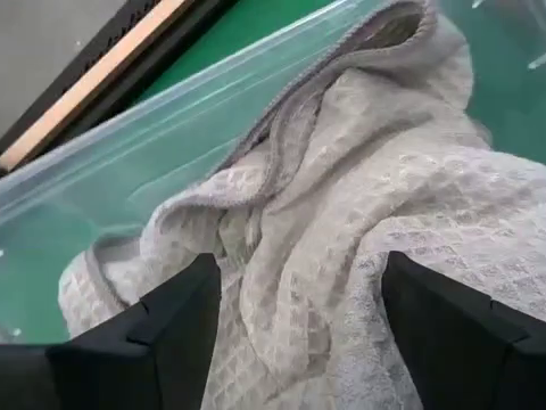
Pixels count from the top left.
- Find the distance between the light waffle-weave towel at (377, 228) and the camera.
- 118 millimetres
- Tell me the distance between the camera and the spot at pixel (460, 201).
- 116 millimetres
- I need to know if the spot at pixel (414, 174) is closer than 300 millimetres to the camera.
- Yes
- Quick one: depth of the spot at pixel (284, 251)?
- 147 millimetres
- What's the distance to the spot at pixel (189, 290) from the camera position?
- 79 millimetres
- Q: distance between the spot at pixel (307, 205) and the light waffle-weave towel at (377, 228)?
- 37 millimetres
